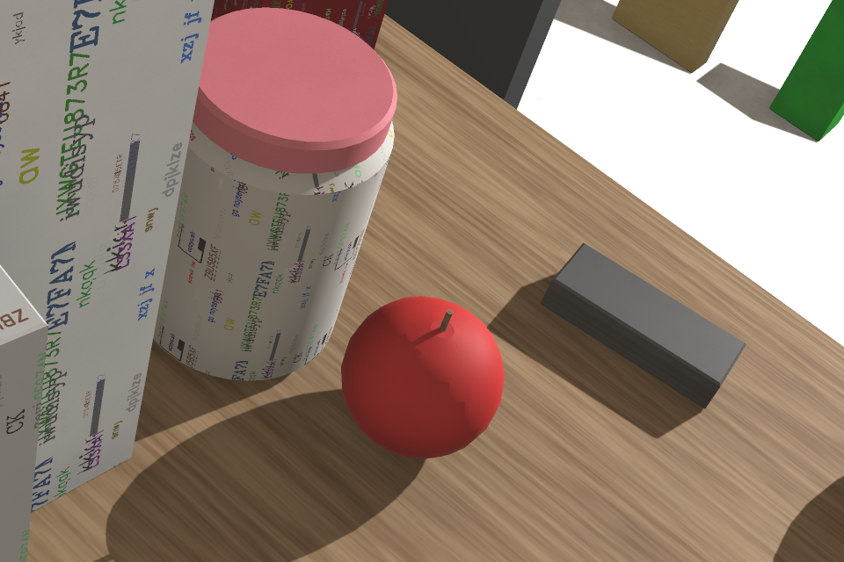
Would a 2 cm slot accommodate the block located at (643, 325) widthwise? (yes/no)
No
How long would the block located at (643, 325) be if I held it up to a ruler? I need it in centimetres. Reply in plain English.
Roughly 8.7 cm at its longest.
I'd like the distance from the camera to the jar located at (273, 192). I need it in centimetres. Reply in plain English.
Roughly 45.7 cm from the viewpoint.
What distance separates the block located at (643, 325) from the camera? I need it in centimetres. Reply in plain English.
About 59.6 cm.
